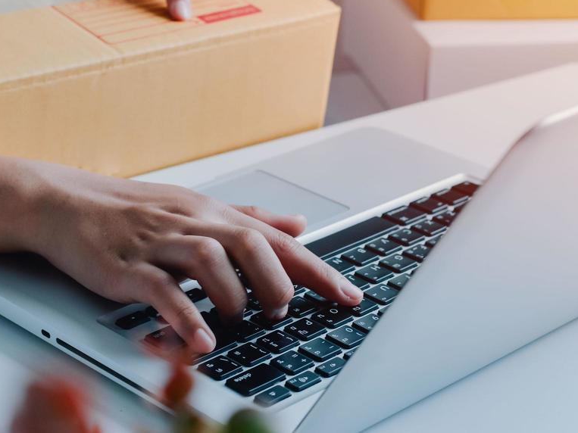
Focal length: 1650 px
What is the Euclidean distance between the yellow cardboard box at pixel (53, 48) and the laptop keyboard at pixel (311, 315)? 220mm
Hey, which is nearer the camera, the laptop keyboard at pixel (311, 315) or the yellow cardboard box at pixel (53, 48)? The laptop keyboard
From this vantage point, how far off is the laptop key at pixel (349, 236)? 807mm
